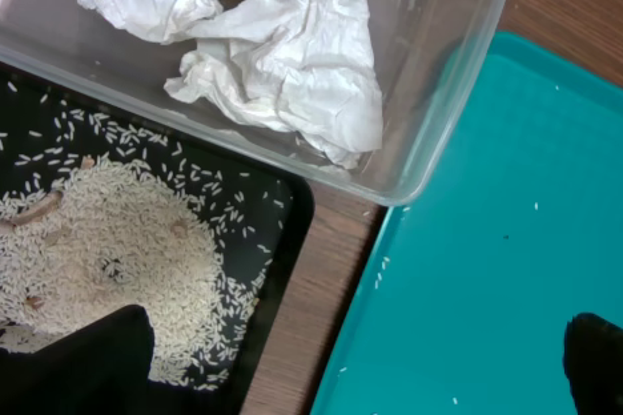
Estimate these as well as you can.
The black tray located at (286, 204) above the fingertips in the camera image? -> yes
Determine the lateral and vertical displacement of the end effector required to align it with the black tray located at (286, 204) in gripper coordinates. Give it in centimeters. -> left by 5.3 centimeters; down by 8.3 centimeters
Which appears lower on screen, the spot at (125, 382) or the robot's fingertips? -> the spot at (125, 382)
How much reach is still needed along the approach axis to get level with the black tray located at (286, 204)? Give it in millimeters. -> 202 millimeters
